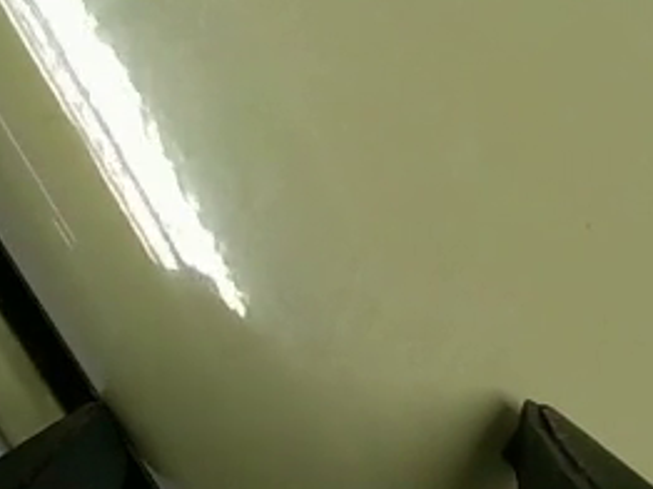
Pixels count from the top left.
### Report the depth value at the spot at pixel [3, 363]. Answer in a sentence.
The camera sees the spot at pixel [3, 363] at a depth of 14.1cm.

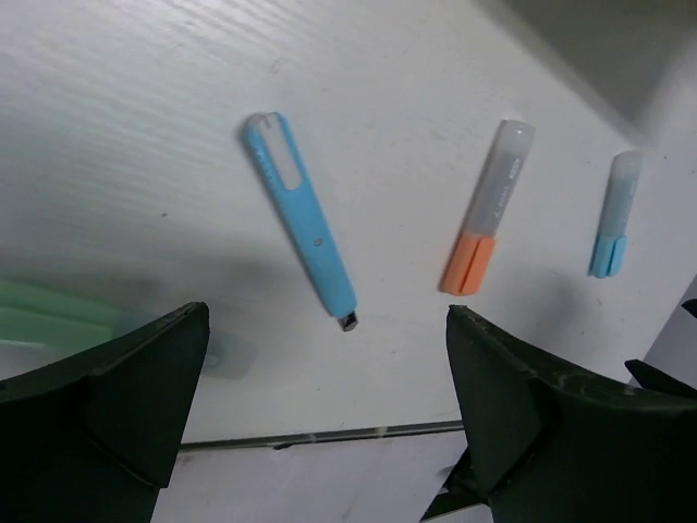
### Report the depth value at the spot at pixel [489, 423]. Answer in a sentence.
The camera sees the spot at pixel [489, 423] at a depth of 10.5cm.

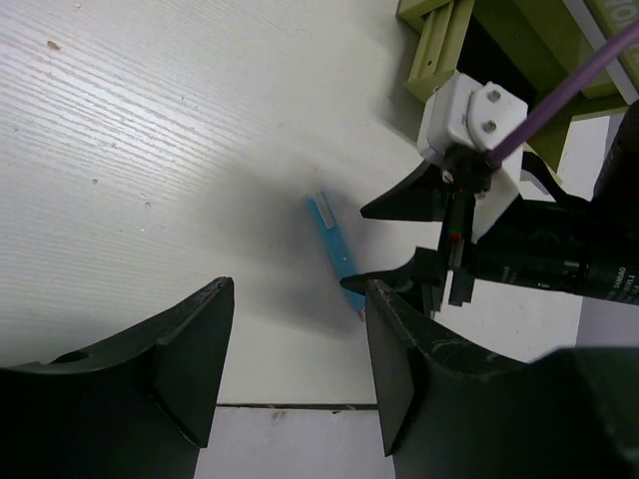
### Report the depth value at the spot at pixel [189, 140]. Answer in a sentence.
The camera sees the spot at pixel [189, 140] at a depth of 27.6cm.

